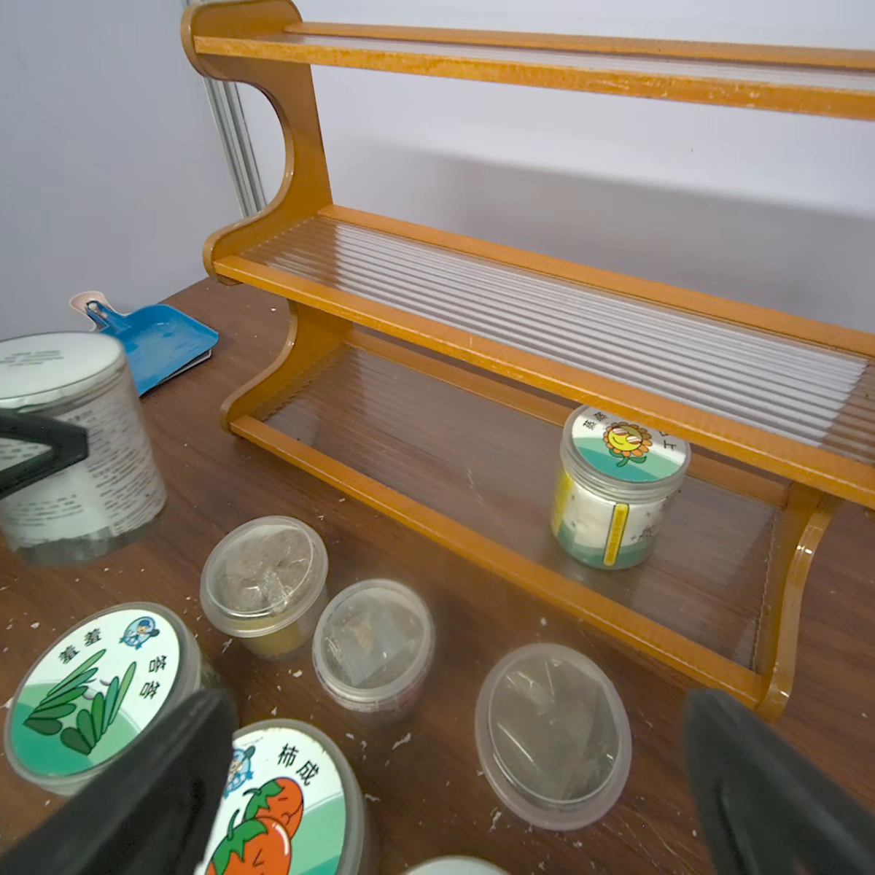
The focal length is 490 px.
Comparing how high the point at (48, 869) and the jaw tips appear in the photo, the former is lower.
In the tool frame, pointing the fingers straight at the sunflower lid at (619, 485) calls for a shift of 11.6 cm right and 7.7 cm down.
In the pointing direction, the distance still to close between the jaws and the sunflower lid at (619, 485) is 20.9 cm.
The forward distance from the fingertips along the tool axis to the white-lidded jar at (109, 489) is 17.5 cm.
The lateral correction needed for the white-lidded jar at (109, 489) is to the left.
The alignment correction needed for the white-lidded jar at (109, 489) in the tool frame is 18.9 cm left and 6.1 cm down.
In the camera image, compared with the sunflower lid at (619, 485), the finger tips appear lower.
